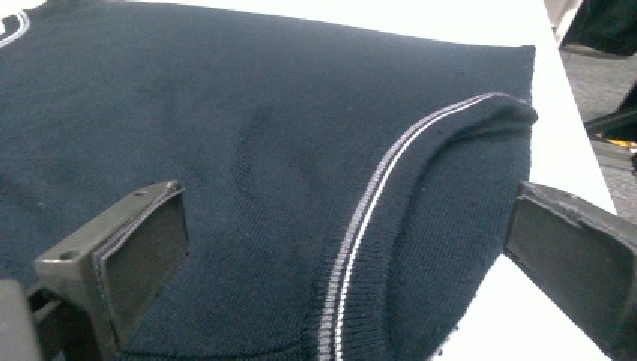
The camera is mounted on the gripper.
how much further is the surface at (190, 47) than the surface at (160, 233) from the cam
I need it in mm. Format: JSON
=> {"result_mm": 236}
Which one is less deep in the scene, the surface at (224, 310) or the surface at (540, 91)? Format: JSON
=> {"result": "surface at (224, 310)"}
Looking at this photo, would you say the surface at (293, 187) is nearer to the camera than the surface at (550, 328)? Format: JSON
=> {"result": false}
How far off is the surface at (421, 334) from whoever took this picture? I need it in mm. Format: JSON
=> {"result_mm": 123}
